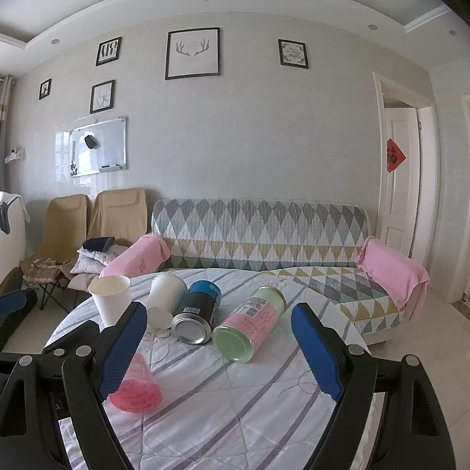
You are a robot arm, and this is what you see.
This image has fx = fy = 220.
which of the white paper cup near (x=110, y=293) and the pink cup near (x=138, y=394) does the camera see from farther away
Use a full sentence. As for the white paper cup near (x=110, y=293) and the pink cup near (x=138, y=394), the farther away is the white paper cup.
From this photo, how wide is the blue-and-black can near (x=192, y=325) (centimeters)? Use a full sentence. A grasp on the blue-and-black can near (x=192, y=325) requires a jaw opening of about 5.7 cm.
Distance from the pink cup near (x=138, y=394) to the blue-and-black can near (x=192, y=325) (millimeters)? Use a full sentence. The straight-line distance between the blue-and-black can near (x=192, y=325) and the pink cup near (x=138, y=394) is 138 mm.
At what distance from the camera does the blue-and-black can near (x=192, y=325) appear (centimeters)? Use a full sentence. Measured from the camera, the blue-and-black can near (x=192, y=325) is 31.6 cm away.
